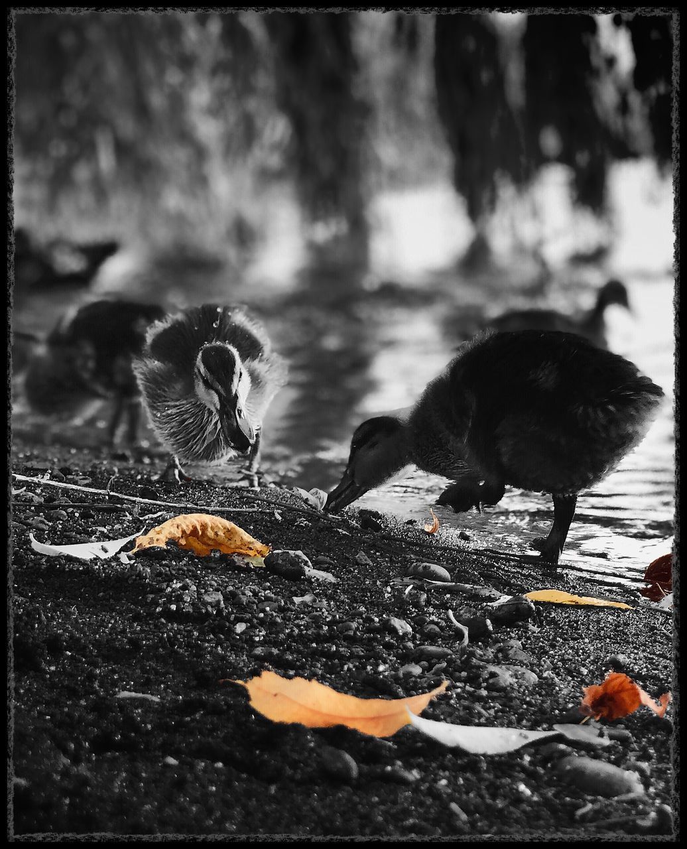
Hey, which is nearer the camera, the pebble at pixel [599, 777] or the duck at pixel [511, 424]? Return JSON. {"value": "pebble"}
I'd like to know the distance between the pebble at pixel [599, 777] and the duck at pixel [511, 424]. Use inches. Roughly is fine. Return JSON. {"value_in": 8}
